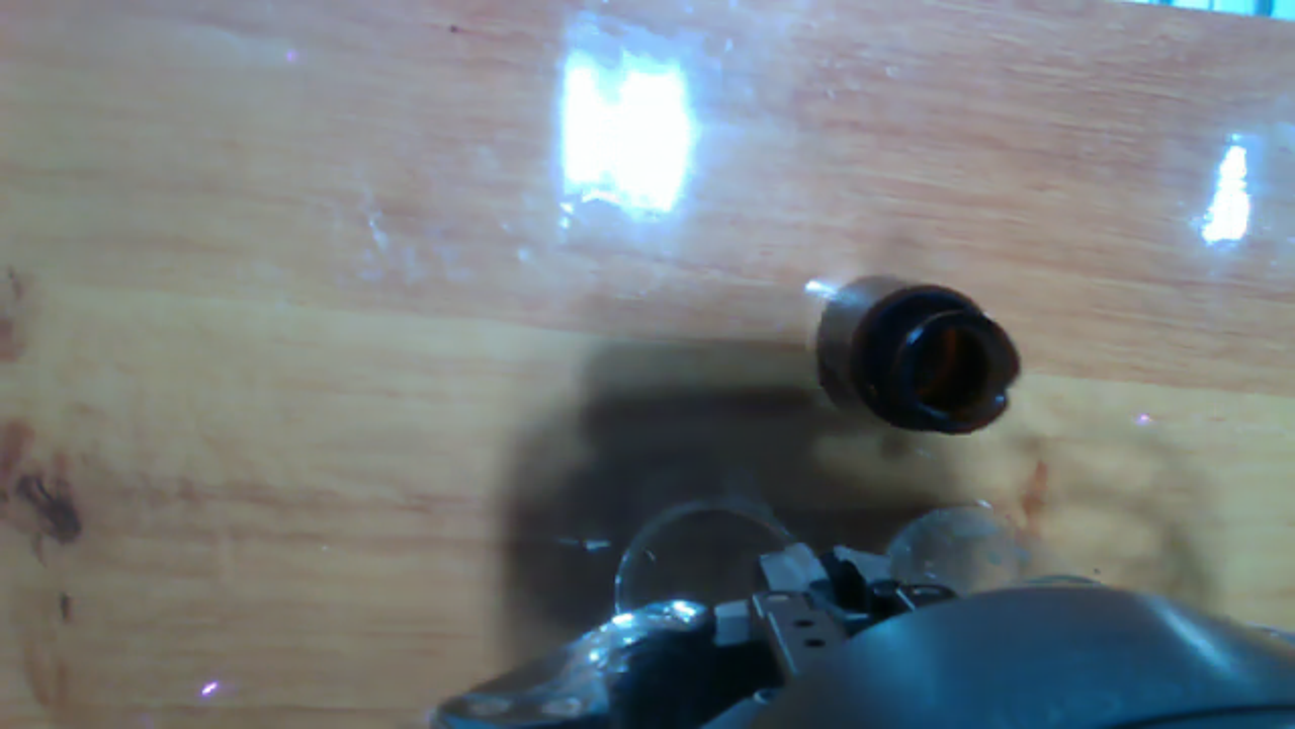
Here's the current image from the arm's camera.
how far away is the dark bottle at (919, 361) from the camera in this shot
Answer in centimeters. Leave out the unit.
31.9
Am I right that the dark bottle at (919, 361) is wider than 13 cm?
no
